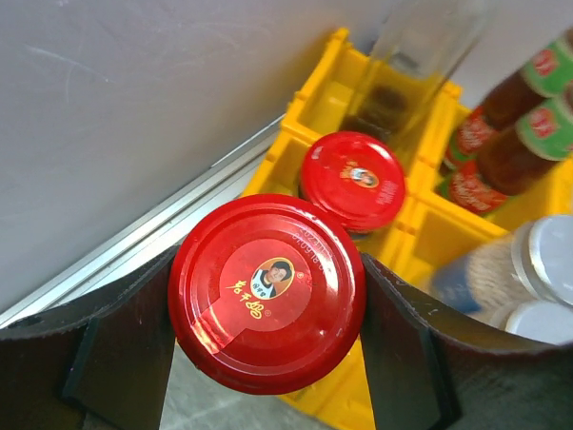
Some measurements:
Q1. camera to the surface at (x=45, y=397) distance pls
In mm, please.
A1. Maybe 62 millimetres.

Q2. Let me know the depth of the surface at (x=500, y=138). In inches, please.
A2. Approximately 11.2 inches.

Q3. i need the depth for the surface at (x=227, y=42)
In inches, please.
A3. Estimated at 10.1 inches.

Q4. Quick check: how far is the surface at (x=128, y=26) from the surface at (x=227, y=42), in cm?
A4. Around 8.1 centimetres.

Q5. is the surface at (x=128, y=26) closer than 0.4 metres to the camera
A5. yep

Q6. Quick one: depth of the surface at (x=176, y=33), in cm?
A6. The surface at (x=176, y=33) sits about 21.7 centimetres away.

